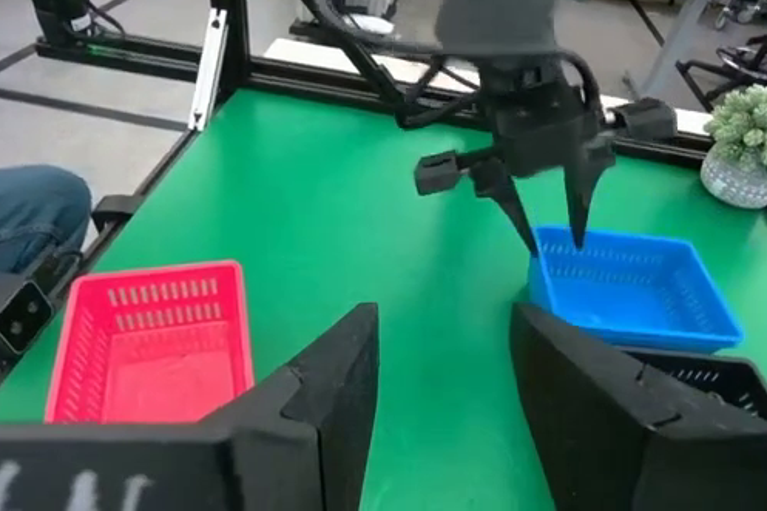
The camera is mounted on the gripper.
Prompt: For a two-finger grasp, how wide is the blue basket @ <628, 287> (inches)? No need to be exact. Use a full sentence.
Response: The blue basket @ <628, 287> measures 6 inches across.

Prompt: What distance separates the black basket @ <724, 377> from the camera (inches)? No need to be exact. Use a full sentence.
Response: Looking through the camera, the black basket @ <724, 377> is about 14 inches away.

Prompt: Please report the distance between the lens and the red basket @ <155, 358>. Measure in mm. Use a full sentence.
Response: The distance between the lens and the red basket @ <155, 358> is 369 millimetres.

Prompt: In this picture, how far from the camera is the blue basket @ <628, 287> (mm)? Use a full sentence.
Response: The blue basket @ <628, 287> lies at roughly 479 millimetres from the camera.

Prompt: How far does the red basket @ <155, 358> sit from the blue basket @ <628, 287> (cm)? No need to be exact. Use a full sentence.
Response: The estimated distance from the red basket @ <155, 358> to the blue basket @ <628, 287> is 42 centimetres.

